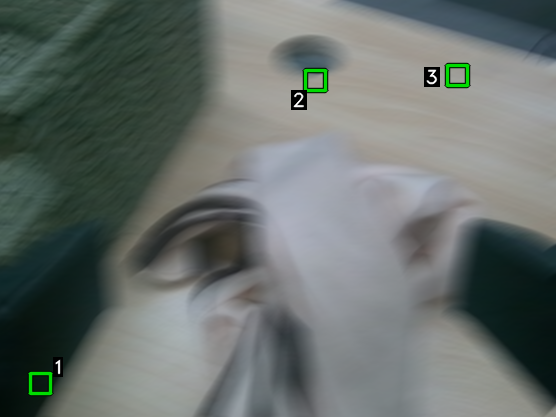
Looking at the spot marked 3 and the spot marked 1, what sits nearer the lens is the spot marked 1.
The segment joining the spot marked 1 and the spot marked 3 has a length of 35 cm.
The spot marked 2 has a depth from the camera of 31 cm.
